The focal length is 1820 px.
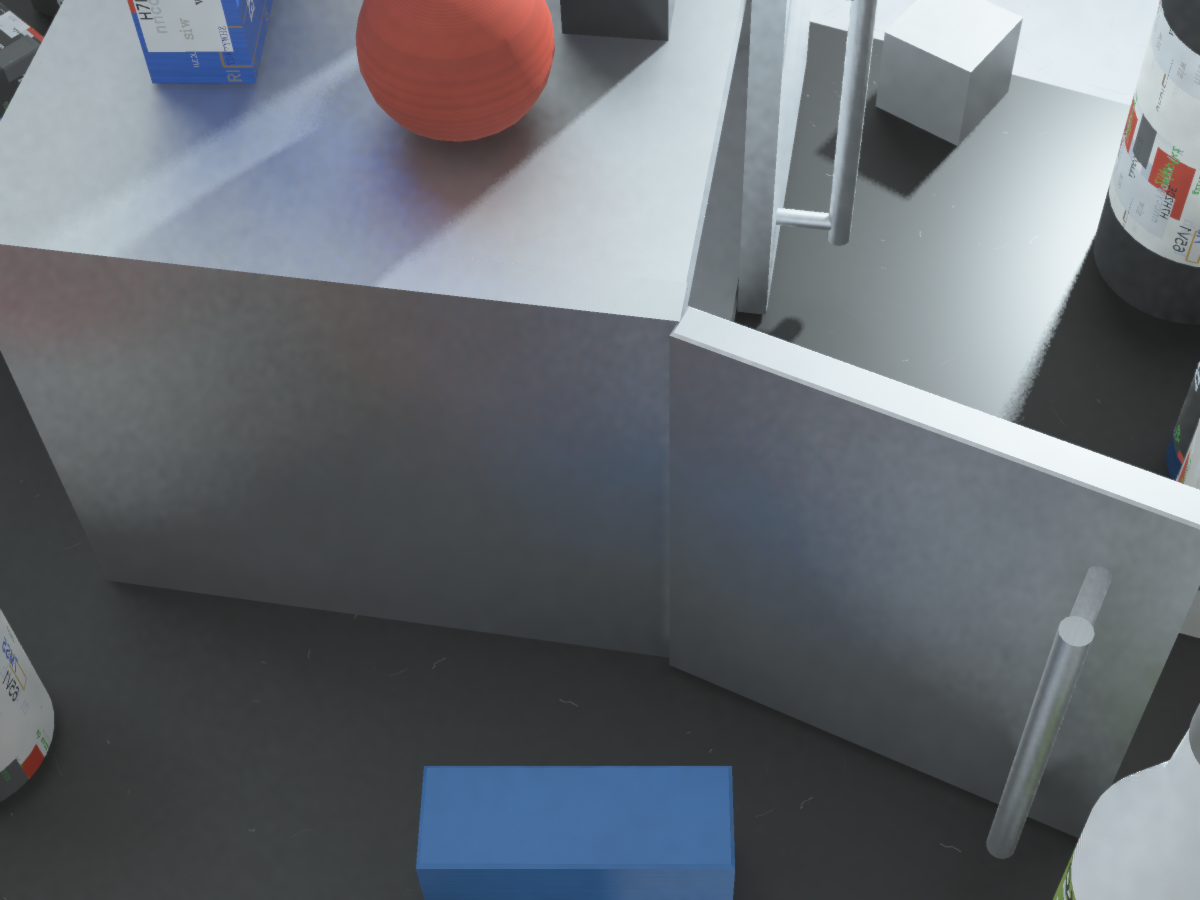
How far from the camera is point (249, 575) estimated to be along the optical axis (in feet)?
2.561

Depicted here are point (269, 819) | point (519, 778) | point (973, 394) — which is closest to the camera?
point (519, 778)

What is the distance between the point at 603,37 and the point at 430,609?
0.253m

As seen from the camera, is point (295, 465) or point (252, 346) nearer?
point (252, 346)

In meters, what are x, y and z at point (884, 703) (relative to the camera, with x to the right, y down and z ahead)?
(0.111, 0.099, 0.709)

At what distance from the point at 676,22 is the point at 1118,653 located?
11.03 inches

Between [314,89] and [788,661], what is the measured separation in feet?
0.935

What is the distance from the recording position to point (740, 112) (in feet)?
3.100

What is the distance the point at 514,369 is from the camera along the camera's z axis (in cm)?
63.2

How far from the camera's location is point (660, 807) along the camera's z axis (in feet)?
2.191

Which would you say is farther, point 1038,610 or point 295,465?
point 295,465

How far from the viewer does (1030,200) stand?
3.035 feet

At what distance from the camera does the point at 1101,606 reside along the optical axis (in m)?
0.596

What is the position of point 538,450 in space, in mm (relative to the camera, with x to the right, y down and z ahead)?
(-23, 0, 669)

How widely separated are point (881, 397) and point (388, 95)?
19.6cm

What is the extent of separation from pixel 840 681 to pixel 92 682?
12.47 inches

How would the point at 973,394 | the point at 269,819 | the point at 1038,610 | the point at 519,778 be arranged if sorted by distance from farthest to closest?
the point at 973,394
the point at 269,819
the point at 519,778
the point at 1038,610

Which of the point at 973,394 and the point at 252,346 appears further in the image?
the point at 973,394

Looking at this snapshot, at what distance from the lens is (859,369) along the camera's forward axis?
1.911ft

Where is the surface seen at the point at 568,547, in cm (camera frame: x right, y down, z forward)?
(-1.2, 3.8, 71.8)

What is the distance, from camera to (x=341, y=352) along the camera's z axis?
642 mm

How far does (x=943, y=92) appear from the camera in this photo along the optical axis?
3.052 feet

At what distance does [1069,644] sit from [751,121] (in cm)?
31.2
